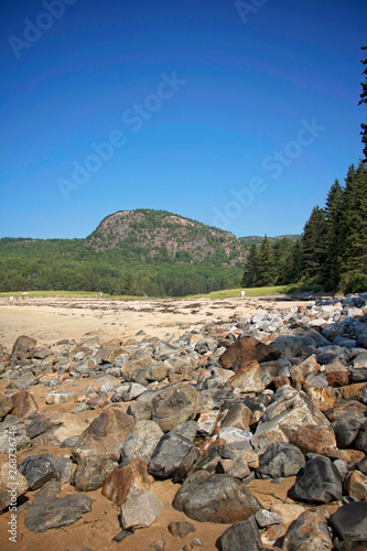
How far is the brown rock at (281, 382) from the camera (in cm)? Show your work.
Edges: (271, 384), (289, 378)
Physical size ≈ 37.6 cm
Apparent size = √((289 - 271)² + (384 - 378)²) = 19 px
Focal length ≈ 330 px
Depth = focal length · physical size / apparent size = 330 · 37.6 / 19 = 653.1 cm
